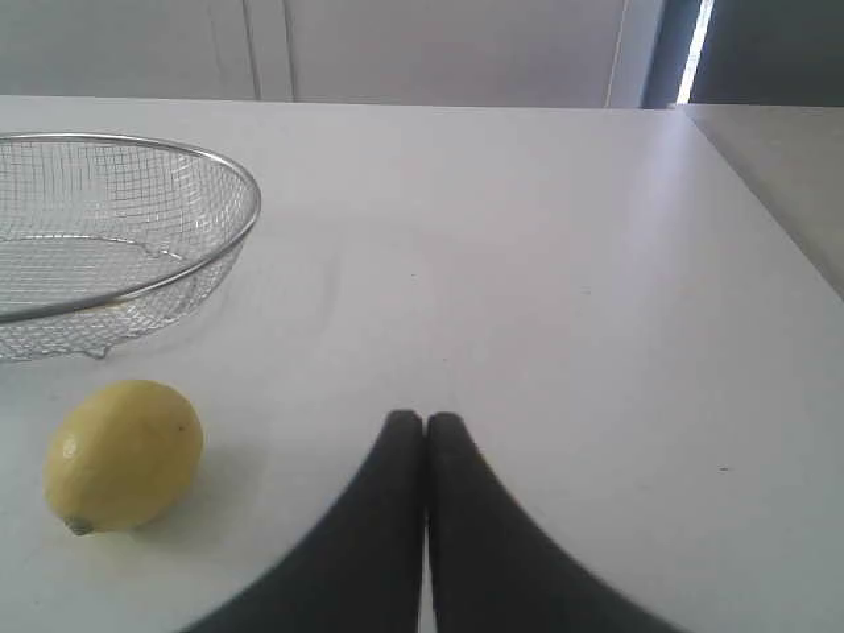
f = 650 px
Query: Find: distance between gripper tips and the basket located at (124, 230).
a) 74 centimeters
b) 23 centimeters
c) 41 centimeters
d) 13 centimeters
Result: c)
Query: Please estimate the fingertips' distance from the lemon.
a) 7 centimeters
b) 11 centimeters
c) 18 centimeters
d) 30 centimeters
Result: c)
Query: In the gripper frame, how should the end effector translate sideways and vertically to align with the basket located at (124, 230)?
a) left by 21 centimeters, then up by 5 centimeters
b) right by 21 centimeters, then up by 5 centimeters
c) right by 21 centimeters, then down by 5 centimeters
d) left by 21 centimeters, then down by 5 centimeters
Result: d)
